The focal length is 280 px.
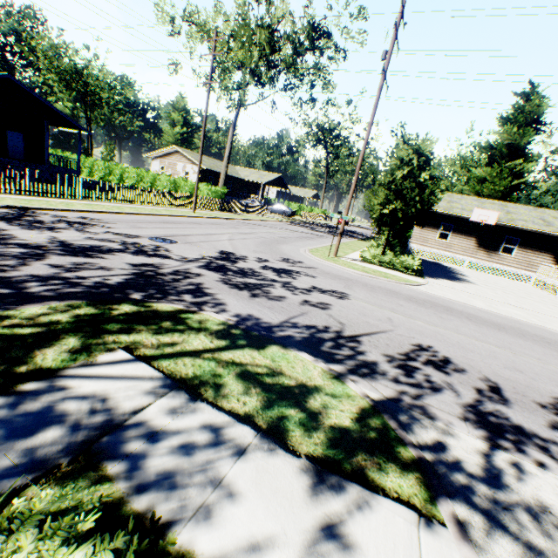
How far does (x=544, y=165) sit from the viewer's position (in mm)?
46406

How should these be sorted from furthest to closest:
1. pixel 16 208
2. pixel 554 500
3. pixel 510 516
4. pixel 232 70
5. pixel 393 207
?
pixel 232 70, pixel 393 207, pixel 16 208, pixel 554 500, pixel 510 516

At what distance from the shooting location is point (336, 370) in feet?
15.5

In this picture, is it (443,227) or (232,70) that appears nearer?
(232,70)

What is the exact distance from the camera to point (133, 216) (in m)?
15.1

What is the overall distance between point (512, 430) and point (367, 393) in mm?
2171

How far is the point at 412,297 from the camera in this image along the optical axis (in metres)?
10.8

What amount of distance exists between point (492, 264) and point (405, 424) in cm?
2703

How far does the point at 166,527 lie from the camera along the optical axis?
2.05 metres

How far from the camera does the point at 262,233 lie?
19641mm

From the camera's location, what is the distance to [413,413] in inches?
159

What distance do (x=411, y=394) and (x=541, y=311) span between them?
1422 centimetres

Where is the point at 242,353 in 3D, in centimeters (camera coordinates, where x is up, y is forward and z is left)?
(-119, 445, 58)

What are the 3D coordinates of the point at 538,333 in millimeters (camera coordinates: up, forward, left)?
(-1883, 9641, -8963)

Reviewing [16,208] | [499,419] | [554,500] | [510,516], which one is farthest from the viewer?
[16,208]

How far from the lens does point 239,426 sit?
3062 millimetres

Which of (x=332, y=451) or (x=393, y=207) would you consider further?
(x=393, y=207)

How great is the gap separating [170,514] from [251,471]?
2.43 feet

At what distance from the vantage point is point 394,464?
9.91 feet

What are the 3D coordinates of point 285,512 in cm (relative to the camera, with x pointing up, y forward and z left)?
(-194, 232, -5)

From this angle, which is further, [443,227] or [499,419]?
[443,227]

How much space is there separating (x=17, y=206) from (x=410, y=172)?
17.5m

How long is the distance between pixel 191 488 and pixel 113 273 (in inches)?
227
